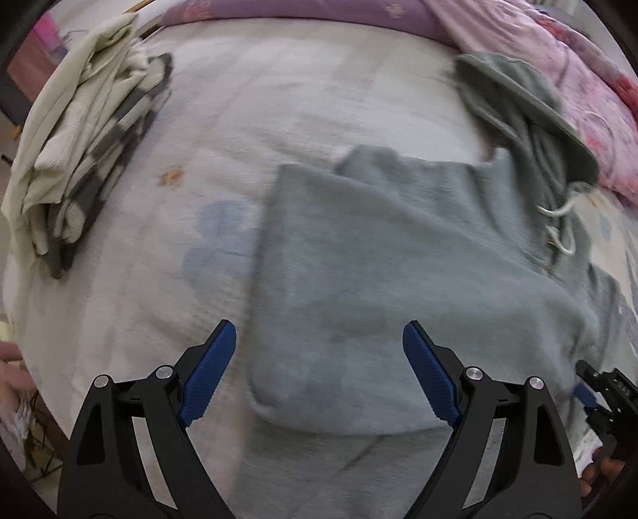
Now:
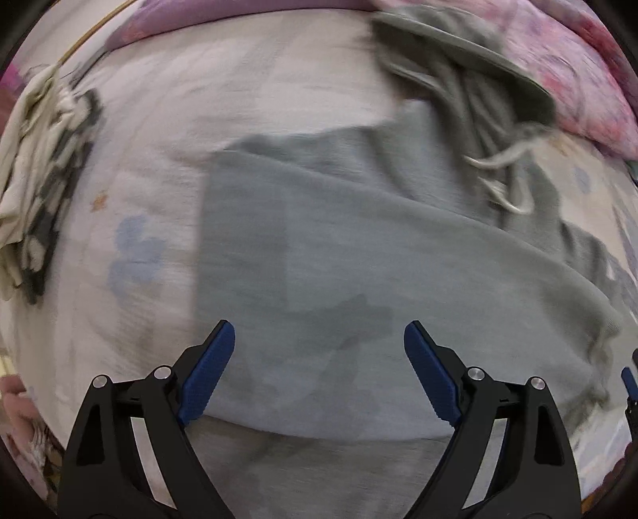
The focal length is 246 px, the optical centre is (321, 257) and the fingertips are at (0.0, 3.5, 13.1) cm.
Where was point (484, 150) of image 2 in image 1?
[547, 200]
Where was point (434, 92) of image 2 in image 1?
[512, 141]
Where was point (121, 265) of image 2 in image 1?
[207, 254]
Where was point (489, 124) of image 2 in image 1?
[550, 177]
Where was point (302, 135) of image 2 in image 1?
[422, 161]
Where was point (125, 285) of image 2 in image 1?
[216, 278]
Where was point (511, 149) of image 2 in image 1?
[566, 204]
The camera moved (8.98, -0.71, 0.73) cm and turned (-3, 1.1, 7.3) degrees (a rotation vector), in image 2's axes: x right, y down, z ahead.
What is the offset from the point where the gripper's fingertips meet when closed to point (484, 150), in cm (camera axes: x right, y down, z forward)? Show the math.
Same point in image 1: (547, 200)
Lens distortion: too large to triangulate
Estimated depth ≈ 17.9 cm
Right of the camera ≈ 15.4 cm
Down from the camera ≈ -10.1 cm
Offset = (right, down, depth) − fingertips = (15.4, -10.1, 17.9) − (0.0, 3.5, 13.1) = (15.4, -13.6, 4.8) cm
Between the fingers? no
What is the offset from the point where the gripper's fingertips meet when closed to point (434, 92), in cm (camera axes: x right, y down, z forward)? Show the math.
Same point in image 1: (512, 141)
Lens distortion: too large to triangulate
Estimated depth ≈ 19.4 cm
Right of the camera ≈ 11.7 cm
Down from the camera ≈ -17.2 cm
Offset = (right, down, depth) − fingertips = (11.7, -17.2, 19.4) − (0.0, 3.5, 13.1) = (11.7, -20.7, 6.3) cm
Between the fingers? no
